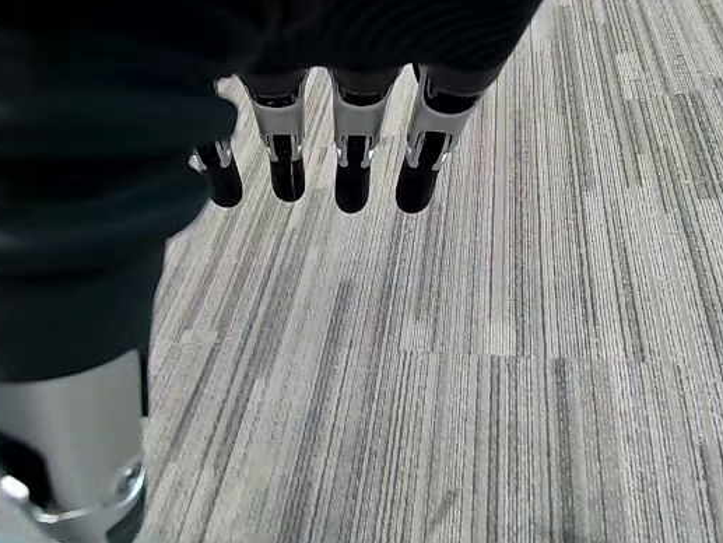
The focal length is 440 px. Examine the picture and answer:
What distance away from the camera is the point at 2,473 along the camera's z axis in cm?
6.4

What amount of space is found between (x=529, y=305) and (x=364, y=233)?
10.31 inches

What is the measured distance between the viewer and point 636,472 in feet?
1.374

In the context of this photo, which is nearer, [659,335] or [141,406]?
[141,406]

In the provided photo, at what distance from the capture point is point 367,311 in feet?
1.975

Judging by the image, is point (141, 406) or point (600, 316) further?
point (600, 316)

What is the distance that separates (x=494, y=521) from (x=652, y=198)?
1.412ft

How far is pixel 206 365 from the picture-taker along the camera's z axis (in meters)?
0.616

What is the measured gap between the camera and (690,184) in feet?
1.918

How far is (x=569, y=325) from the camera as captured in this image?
0.519 metres

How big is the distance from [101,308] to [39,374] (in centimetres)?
1.3

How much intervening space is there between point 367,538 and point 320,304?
303 millimetres

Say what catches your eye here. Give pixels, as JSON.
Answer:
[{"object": "floor", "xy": [520, 412]}]

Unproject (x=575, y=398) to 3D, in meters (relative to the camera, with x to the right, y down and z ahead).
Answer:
(0.217, 0.131, 0.470)

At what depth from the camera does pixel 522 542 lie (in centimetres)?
40.5

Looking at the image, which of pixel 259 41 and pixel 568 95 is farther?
pixel 568 95

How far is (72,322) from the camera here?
0.058 m

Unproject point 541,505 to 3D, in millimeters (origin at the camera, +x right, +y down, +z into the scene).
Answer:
(169, 221, 420)
